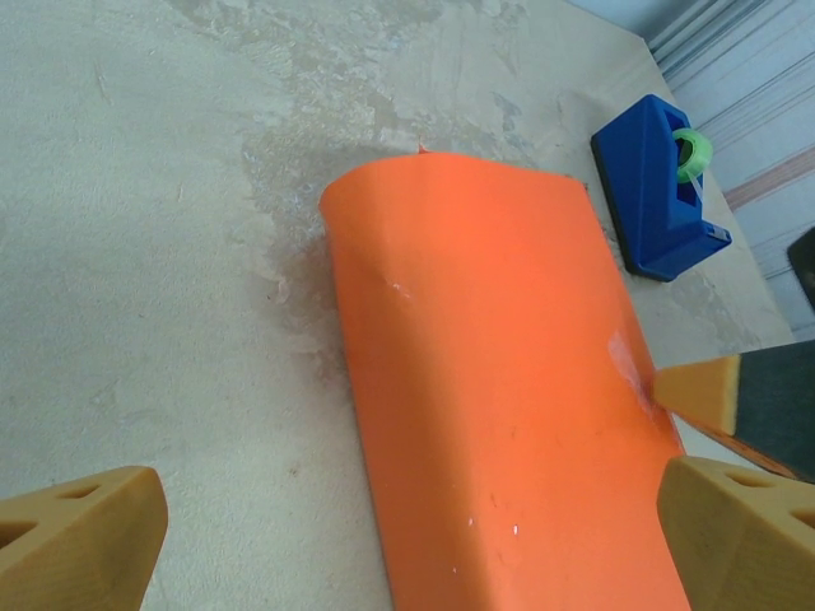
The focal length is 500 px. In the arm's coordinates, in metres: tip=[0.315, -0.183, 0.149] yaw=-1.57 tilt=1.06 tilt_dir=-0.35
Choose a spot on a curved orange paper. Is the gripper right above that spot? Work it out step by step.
Curved orange paper: pixel (518, 448)
Going straight down, the gripper lands at: (224, 528)
Offset right in the image ≈ 0.087 m
Offset up in the image ≈ 0.029 m
Image right, in the arm's axes = (cos(yaw), sin(yaw)) = (cos(-1.57), sin(-1.57)) = (0.001, -1.000)
Image up, in the arm's axes = (-sin(yaw), cos(yaw)) = (1.000, 0.001)
Move = offset right × image right + offset up × image up = 0.087 × (0.001, -1.000) + 0.029 × (1.000, 0.001) = (0.029, -0.087) m
Target = tip + move = (0.315, -0.183) + (0.029, -0.087) = (0.344, -0.270) m
Length of the move = √(0.029² + (-0.087)²) = 0.092 m
Lined up (within 0.02 m)? 0.092 ≥ 0.02, so no
